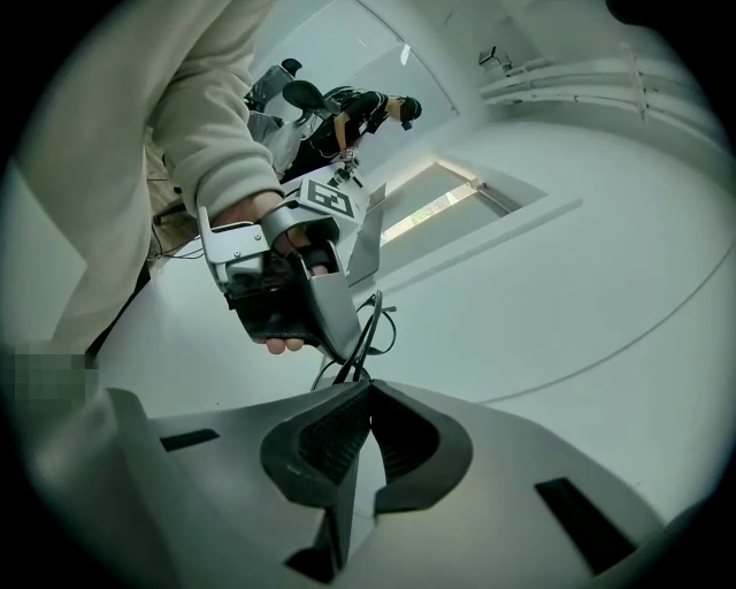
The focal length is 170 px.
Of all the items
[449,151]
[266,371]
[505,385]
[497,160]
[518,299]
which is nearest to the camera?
[505,385]

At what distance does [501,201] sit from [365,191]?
1.676 meters

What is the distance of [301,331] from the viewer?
0.463 ft

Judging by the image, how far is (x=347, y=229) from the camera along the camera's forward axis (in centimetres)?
17.0

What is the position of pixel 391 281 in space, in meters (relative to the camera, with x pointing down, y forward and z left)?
(-0.057, 0.771, -0.099)

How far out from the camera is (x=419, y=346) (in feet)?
1.696

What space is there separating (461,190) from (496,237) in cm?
97.3

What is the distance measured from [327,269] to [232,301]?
0.091 meters

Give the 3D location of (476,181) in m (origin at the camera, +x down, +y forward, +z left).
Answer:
(-0.896, 1.114, -0.849)

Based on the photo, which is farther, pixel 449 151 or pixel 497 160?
pixel 449 151

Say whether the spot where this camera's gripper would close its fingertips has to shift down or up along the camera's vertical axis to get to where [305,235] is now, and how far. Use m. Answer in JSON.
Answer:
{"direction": "up", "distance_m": 0.105}

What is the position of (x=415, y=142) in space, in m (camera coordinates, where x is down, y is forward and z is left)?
(-2.142, 1.957, -0.651)

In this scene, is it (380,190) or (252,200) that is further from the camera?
(380,190)

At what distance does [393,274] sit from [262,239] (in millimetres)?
697

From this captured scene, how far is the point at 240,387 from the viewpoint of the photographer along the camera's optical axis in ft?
1.247

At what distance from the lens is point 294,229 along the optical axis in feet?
0.448

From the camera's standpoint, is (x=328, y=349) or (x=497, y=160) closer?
(x=328, y=349)

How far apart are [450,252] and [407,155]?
92.28 inches

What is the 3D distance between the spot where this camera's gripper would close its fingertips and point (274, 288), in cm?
10.9

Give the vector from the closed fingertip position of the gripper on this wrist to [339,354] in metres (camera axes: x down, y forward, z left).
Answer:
(-0.004, 0.030, 0.017)

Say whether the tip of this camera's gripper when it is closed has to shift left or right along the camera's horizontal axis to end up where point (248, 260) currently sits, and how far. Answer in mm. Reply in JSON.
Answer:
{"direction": "left", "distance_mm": 83}

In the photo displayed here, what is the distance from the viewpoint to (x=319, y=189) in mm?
160

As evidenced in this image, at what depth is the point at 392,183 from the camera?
2363 mm

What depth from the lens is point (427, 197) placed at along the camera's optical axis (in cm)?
149.6

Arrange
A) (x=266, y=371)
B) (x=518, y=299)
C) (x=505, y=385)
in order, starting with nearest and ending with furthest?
(x=505, y=385), (x=518, y=299), (x=266, y=371)

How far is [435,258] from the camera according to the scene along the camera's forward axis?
679mm

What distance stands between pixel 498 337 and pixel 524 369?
0.104 meters
